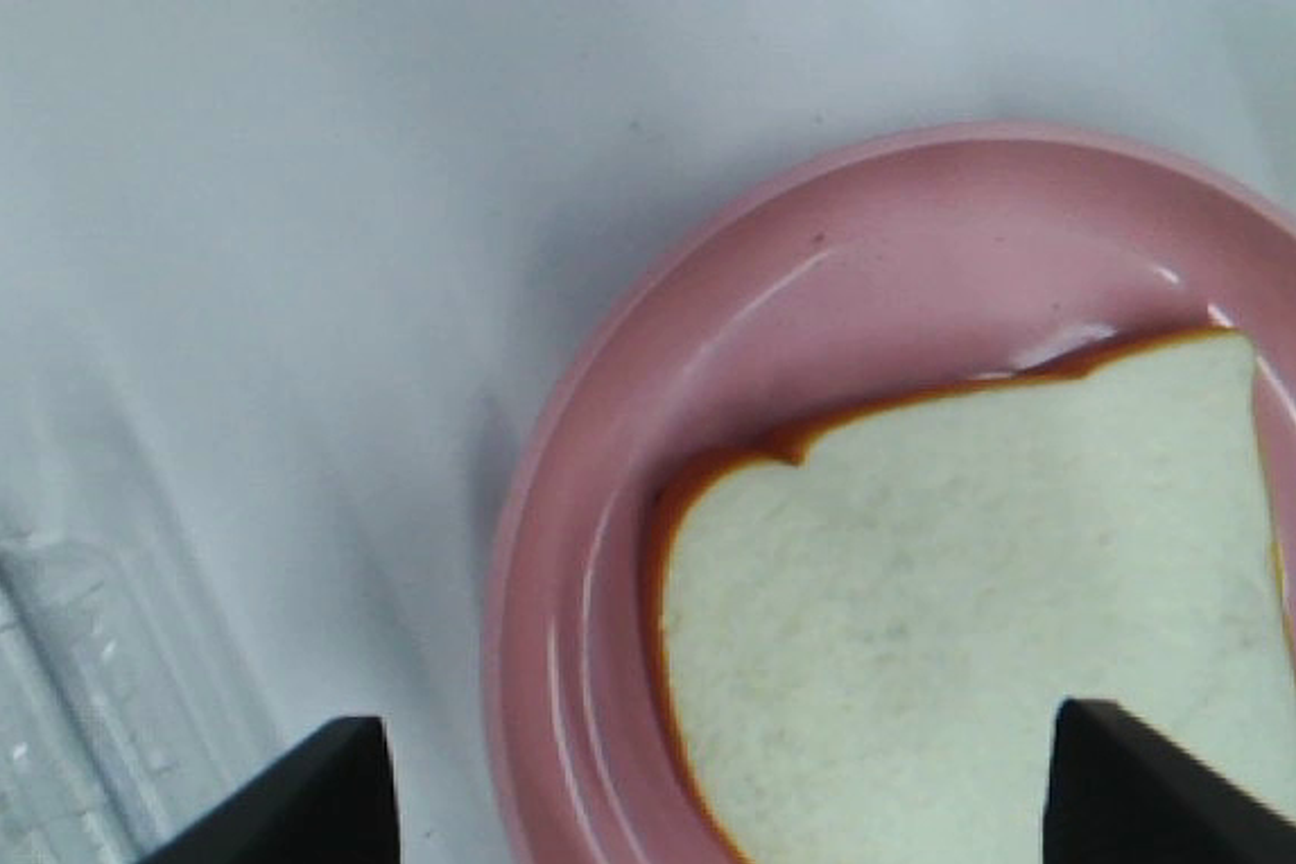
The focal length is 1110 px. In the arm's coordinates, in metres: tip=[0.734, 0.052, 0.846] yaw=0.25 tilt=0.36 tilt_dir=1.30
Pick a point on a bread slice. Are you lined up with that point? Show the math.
Bread slice: pixel (887, 589)
Spot straight below the gripper: (605, 623)
Gap right in the image ~ 0.052 m
Gap up in the image ~ 0.009 m
Image right, in the arm's axes = (cos(yaw), sin(yaw)) = (cos(0.25), sin(0.25)) = (0.969, 0.247)
Image up, in the arm's axes = (-sin(yaw), cos(yaw)) = (-0.247, 0.969)
Move = gap right * image right + gap up * image up = 0.052 * (0.969, 0.247) + 0.009 * (-0.247, 0.969) = (0.048, 0.022) m
New position = tip + move = (0.734, 0.052) + (0.048, 0.022) = (0.782, 0.074) m
Distance to move = sqrt(0.048**2 + 0.022**2) = 0.053 m
Lined up (within 0.02 m)? 0.053 >= 0.02, so no
